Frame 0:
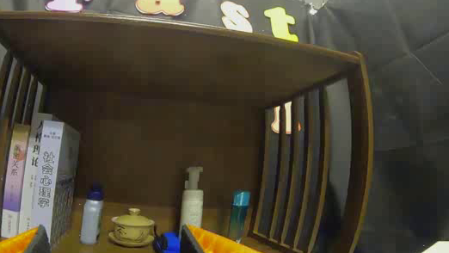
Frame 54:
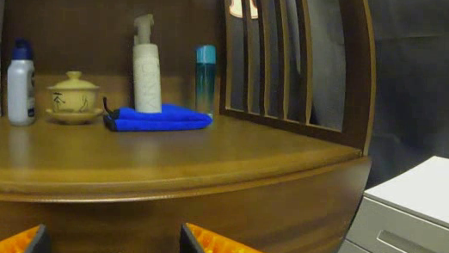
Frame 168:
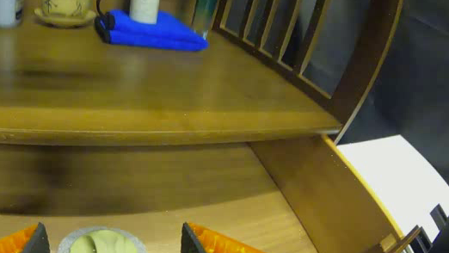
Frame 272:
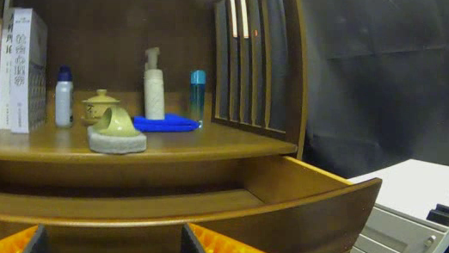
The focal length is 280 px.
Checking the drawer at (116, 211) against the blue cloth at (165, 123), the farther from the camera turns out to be the blue cloth.
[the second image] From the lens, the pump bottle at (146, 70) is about 42.6 cm away.
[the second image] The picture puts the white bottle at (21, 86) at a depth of 29.7 cm.
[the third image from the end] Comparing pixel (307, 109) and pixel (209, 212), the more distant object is pixel (307, 109).
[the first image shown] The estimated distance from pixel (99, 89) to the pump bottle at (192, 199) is 34.0 cm.
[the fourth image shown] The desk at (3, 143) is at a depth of 29.8 cm.
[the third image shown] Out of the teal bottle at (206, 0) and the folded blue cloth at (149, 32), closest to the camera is the folded blue cloth.
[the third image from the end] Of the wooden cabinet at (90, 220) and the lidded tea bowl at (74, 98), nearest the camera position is the wooden cabinet.
